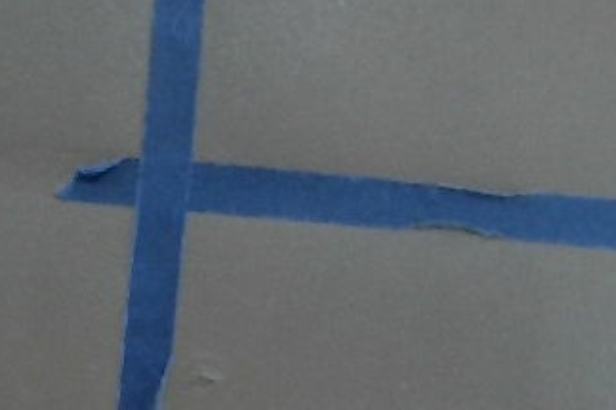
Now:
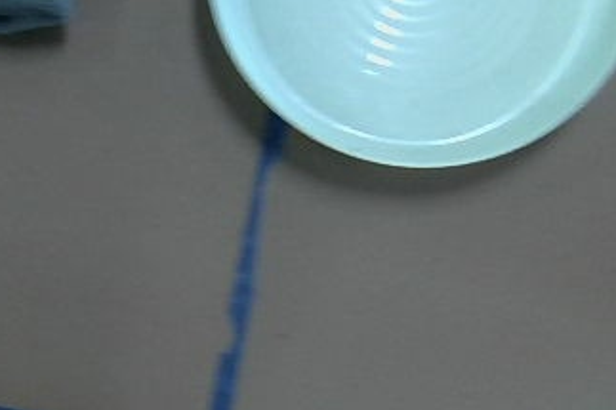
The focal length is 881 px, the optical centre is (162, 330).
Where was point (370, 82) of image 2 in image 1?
out of view
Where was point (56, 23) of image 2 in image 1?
out of view
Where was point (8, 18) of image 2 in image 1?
out of view
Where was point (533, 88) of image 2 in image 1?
out of view
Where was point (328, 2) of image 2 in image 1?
out of view
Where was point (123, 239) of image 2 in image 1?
out of view
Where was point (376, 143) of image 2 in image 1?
out of view
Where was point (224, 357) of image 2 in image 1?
out of view
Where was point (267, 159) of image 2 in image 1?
out of view
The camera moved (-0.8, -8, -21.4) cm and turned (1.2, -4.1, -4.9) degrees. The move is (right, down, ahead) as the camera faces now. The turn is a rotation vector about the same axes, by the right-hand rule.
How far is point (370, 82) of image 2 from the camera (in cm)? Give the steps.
In image 1: out of view, so can't triangulate
Depth ≈ 38.5 cm
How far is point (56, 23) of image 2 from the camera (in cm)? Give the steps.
In image 1: out of view, so can't triangulate
Depth ≈ 38.5 cm
